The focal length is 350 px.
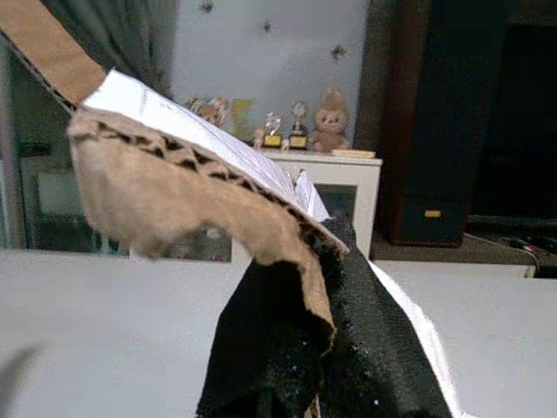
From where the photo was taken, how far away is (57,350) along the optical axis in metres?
0.38

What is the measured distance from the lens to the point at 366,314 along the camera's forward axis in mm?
62

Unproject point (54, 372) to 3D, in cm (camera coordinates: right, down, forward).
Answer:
(-22.1, 16.4, 34.4)

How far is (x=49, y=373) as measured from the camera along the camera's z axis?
342 millimetres

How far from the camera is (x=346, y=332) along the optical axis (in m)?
0.06

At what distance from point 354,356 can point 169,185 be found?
0.04 metres

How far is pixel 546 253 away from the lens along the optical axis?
113.0 cm

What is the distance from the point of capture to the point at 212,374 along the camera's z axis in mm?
63

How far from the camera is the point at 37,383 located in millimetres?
329

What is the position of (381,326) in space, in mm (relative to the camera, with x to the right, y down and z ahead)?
(18, 21, 61)

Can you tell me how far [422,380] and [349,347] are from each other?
12 millimetres

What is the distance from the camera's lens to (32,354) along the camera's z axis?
0.37 metres

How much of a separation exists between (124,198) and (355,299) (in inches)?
1.70

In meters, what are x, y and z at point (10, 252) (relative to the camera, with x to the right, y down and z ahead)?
(-0.493, 0.087, 0.643)

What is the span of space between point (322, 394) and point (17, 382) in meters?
0.39

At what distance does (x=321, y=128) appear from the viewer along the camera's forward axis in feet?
4.12

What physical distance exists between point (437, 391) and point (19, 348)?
17.97 inches
